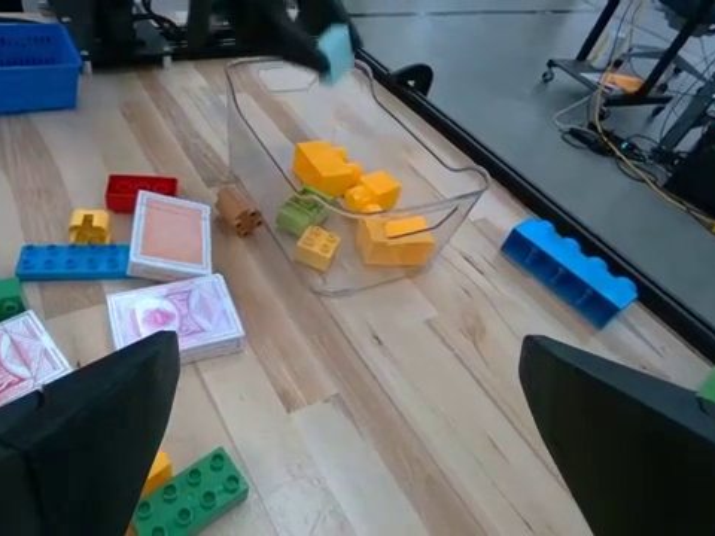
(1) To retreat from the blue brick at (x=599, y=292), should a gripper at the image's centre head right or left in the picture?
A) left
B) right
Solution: A) left
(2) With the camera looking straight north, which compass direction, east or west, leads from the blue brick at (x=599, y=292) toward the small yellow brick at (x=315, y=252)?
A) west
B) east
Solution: A) west
